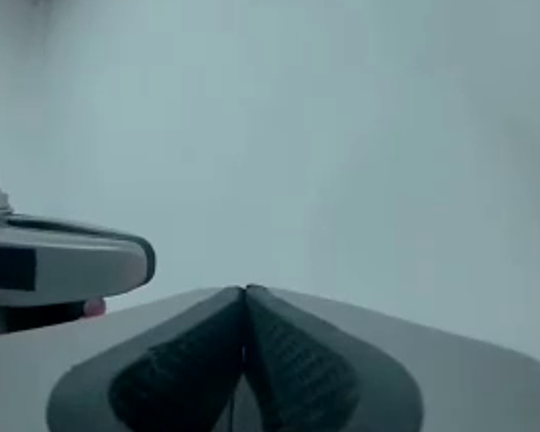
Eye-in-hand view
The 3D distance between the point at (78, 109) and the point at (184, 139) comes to 821mm.
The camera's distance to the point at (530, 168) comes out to 467mm.
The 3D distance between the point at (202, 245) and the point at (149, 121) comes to 488mm.
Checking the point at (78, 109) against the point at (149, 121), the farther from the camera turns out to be the point at (78, 109).
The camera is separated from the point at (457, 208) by 552mm.
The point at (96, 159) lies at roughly 1234mm from the camera.
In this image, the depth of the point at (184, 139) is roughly 928mm.
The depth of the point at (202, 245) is 924mm.
